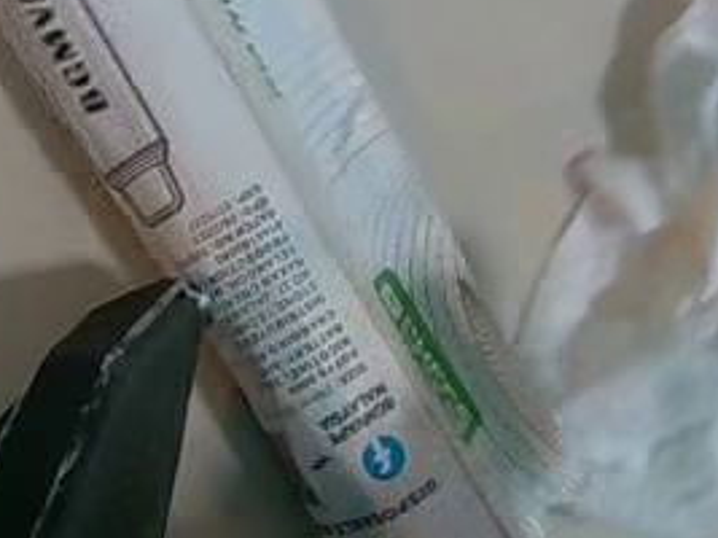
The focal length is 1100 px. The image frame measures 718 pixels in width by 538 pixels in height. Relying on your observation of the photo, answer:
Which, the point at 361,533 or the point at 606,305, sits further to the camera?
the point at 606,305

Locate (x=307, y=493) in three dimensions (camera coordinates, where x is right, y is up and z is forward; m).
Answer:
(-0.005, -0.025, 0.127)

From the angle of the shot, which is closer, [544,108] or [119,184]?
[119,184]

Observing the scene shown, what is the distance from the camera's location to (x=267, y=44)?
128mm

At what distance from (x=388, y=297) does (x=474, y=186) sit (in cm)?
2.9

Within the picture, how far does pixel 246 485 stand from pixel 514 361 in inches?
1.39

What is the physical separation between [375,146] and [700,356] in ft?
0.18

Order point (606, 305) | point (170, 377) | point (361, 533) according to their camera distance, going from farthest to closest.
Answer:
1. point (606, 305)
2. point (361, 533)
3. point (170, 377)

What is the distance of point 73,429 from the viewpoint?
8.3cm

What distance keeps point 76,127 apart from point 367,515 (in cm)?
5.2

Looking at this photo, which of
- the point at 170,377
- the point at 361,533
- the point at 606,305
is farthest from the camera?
the point at 606,305

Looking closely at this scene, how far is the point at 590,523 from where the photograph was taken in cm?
15.2

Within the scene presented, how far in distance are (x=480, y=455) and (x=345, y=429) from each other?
0.66 inches

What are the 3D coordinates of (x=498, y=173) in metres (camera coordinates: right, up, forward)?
(0.020, 0.013, 0.152)

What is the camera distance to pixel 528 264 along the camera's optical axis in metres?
0.15

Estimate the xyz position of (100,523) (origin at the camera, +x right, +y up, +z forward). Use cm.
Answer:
(-1.9, -1.8, 8.5)

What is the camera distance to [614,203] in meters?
0.16

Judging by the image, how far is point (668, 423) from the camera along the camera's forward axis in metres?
0.15

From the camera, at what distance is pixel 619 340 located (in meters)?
0.15

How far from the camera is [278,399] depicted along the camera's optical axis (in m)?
0.12

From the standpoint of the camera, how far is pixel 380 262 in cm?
12.9
